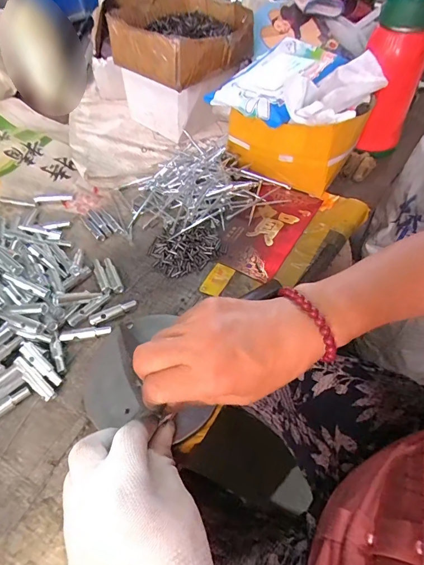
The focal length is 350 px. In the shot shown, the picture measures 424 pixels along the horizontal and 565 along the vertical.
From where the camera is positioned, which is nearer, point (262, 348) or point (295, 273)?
point (262, 348)

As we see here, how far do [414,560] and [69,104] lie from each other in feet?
2.403

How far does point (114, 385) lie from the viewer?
32.8 centimetres

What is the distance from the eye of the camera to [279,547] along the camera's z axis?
406mm

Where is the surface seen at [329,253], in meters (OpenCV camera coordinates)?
(0.141, -0.035, 0.427)

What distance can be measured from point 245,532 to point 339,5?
73.7 centimetres

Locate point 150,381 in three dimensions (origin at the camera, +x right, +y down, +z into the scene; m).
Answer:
(-0.044, 0.070, 0.251)

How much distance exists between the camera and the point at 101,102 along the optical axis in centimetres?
65.4

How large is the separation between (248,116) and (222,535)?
486 millimetres

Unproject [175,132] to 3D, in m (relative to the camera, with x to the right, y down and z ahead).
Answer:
(-0.059, -0.240, 0.566)

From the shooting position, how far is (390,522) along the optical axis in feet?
0.939

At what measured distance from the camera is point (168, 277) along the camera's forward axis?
1.344 ft

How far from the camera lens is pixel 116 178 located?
0.512 meters

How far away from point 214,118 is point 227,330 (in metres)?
0.463

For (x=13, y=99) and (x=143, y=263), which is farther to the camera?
(x=13, y=99)

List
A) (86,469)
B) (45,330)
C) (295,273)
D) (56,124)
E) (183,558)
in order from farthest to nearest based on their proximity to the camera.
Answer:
(56,124), (295,273), (45,330), (86,469), (183,558)

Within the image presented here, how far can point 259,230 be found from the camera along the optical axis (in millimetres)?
450

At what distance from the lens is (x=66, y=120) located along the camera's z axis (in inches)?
24.38

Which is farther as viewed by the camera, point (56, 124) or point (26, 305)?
point (56, 124)

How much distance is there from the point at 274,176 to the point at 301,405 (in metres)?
0.317

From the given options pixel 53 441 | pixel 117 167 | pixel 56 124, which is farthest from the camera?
pixel 56 124

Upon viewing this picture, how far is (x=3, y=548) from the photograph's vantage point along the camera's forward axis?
25.8 cm

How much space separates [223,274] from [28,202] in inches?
11.37
